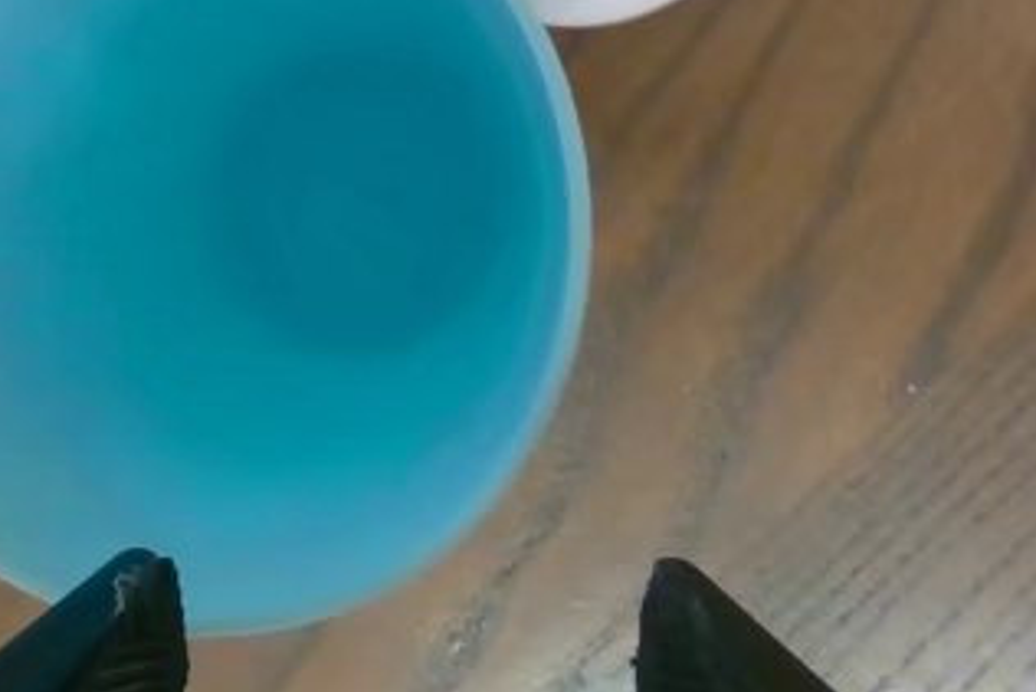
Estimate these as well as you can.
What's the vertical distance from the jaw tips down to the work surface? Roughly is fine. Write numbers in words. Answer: Three inches
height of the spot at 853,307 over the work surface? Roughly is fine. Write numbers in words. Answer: Zero inches
